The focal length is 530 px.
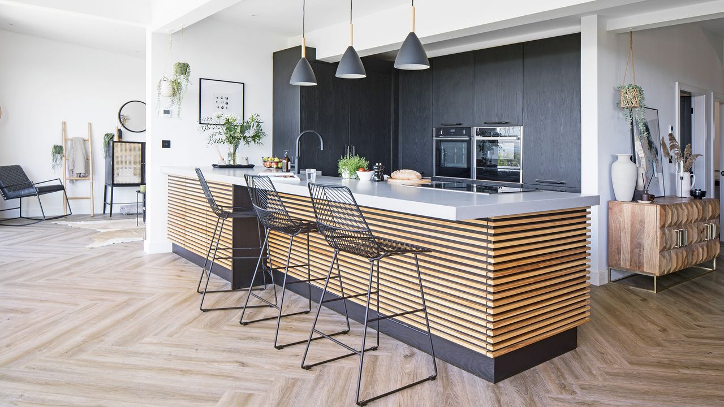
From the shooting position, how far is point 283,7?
5.26 meters

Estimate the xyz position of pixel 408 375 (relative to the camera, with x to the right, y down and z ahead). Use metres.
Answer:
(0.23, 0.86, 2.64)

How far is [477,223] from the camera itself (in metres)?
2.50

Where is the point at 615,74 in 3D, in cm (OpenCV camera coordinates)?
(218, -111, 457)

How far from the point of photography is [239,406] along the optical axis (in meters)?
2.33

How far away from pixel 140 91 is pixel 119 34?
1902 mm

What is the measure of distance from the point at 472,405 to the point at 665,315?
6.95 ft

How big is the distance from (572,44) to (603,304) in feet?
8.05

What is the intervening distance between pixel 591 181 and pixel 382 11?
8.45ft

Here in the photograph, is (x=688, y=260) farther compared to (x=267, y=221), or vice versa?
(x=688, y=260)

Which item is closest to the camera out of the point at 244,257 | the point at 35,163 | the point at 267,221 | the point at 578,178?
the point at 267,221

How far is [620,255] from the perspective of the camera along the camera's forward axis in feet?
14.8

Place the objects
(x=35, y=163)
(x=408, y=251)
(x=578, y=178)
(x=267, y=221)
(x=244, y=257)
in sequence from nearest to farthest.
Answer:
(x=408, y=251)
(x=267, y=221)
(x=244, y=257)
(x=578, y=178)
(x=35, y=163)

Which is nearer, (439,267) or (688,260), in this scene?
(439,267)

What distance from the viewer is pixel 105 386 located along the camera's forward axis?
98.9 inches

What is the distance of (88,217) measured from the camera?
8.46m

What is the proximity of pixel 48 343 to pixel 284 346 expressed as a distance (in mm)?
1358

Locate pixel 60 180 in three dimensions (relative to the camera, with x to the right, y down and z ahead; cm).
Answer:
(-478, -37, 841)

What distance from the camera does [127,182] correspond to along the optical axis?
28.7 feet

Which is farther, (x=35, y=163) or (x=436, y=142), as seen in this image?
(x=35, y=163)

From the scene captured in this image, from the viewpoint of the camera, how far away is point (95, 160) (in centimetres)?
884

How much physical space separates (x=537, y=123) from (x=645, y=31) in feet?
4.11

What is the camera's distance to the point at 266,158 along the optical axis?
17.4ft
